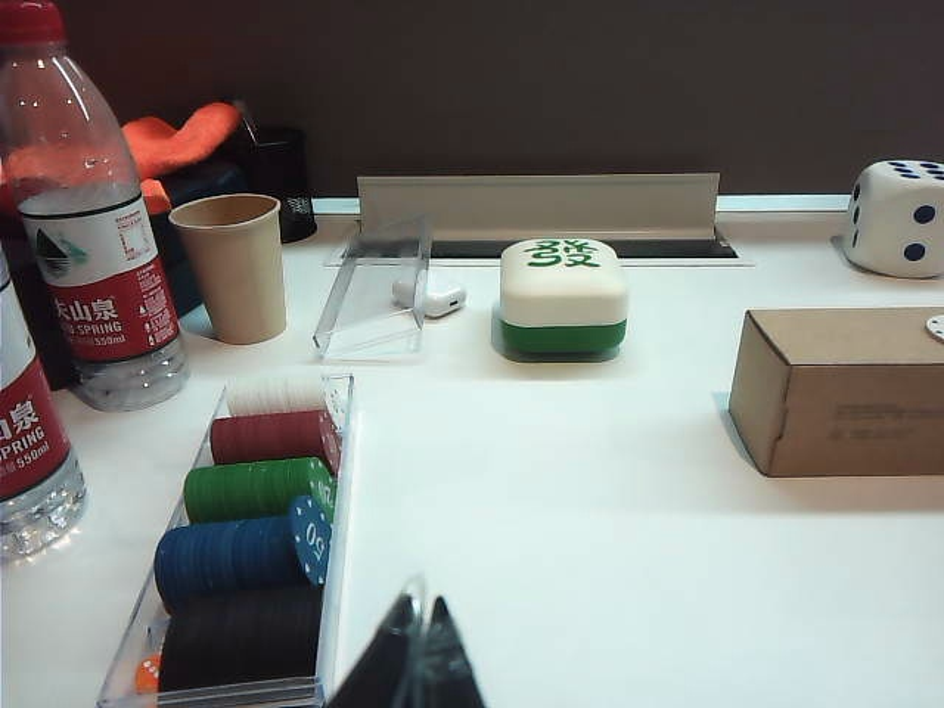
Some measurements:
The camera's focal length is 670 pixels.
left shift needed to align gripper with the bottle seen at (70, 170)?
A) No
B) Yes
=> B
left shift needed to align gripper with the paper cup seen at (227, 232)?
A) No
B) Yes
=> B
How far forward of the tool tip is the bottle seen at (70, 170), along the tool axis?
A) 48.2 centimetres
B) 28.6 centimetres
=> B
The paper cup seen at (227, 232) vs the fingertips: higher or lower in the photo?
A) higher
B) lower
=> A
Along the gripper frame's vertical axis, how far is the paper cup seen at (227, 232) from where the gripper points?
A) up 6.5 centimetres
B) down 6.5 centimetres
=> B
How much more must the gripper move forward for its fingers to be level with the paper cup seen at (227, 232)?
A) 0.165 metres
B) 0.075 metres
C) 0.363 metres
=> C
